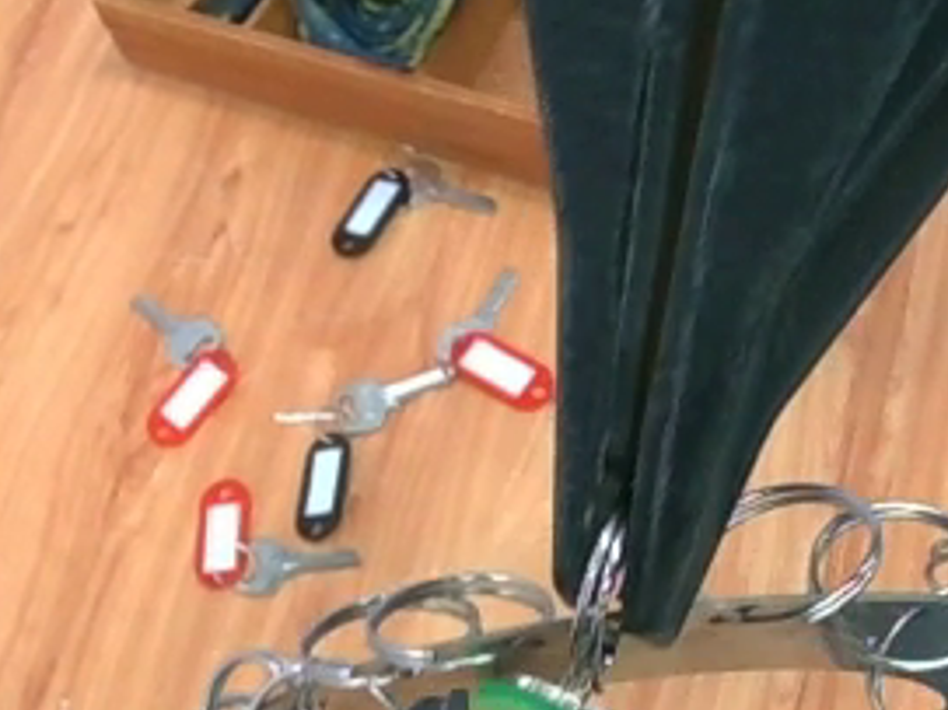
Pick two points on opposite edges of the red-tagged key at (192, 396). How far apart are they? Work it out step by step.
Physical span ≈ 4.8 cm
Edge pixels: (157, 438), (229, 353)
Span in the image = √((229 - 157)² + (438 - 353)²) = 111 px
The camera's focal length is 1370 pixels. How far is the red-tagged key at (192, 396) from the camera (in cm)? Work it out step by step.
Depth = focal length · physical span / span in the image = 1370 · 4.8 / 111 = 59.2 cm
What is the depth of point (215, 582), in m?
0.561
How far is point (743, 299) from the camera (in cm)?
12.1
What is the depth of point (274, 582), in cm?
55.6
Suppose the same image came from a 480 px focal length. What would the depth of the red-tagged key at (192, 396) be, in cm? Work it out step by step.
Depth = focal length · physical span / span in the image = 480 · 4.8 / 111 = 20.8 cm
